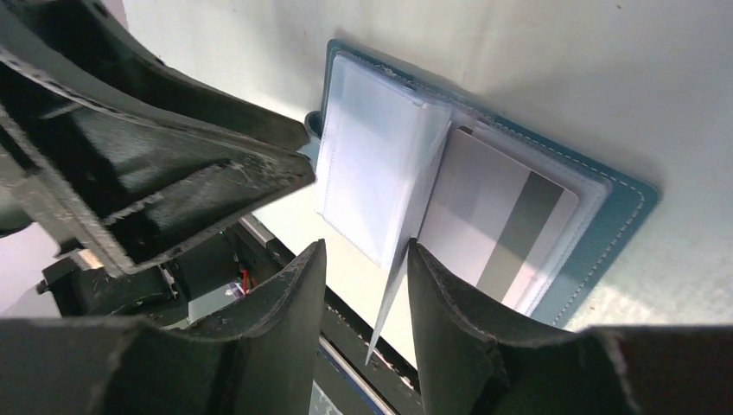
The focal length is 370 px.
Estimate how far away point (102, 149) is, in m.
0.133
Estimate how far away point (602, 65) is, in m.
0.111
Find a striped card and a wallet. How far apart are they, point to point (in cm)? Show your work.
Striped card: pixel (500, 209), depth ≈ 14.5 cm
Wallet: pixel (436, 175), depth ≈ 16.4 cm
Gap across the image ≈ 2.6 cm
Depth gap = 16.4 - 14.5 = 1.9 cm
Distance = sqrt(gap across the image^2 + depth gap^2) = sqrt(2.6^2 + 1.9^2) = 3.2 cm
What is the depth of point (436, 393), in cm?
8.6
